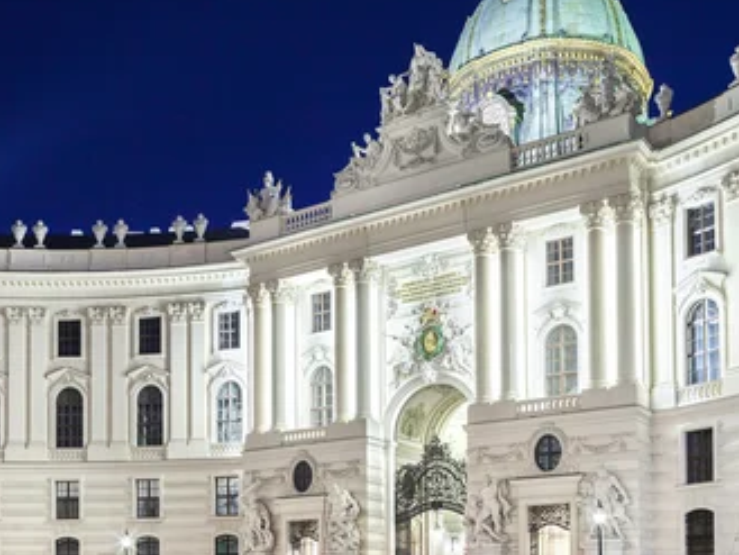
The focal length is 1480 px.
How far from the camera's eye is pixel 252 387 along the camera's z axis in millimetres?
67129

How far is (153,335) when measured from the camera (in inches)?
2911

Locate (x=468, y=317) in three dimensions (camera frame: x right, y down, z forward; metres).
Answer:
(4.03, 1.65, 60.39)

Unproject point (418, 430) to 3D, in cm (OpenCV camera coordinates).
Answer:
(215, 665, 6437)

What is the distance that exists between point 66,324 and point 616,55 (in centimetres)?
3016

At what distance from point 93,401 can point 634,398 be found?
31.2m

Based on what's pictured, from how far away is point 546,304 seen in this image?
189 feet

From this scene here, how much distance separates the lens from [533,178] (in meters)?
56.7

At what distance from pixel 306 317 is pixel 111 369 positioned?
1276 centimetres

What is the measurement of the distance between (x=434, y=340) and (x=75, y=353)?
2184cm

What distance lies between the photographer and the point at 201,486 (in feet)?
237

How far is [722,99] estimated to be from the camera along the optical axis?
5272cm

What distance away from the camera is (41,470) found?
239 feet

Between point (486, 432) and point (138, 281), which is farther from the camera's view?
point (138, 281)

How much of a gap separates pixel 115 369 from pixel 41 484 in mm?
6720

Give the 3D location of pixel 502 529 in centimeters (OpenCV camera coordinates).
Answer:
(496, 941, 5528)

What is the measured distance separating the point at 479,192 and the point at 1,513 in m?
30.2

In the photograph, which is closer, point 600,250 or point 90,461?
point 600,250

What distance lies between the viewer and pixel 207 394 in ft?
239

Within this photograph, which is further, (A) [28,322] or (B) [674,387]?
(A) [28,322]

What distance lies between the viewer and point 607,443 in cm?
5289
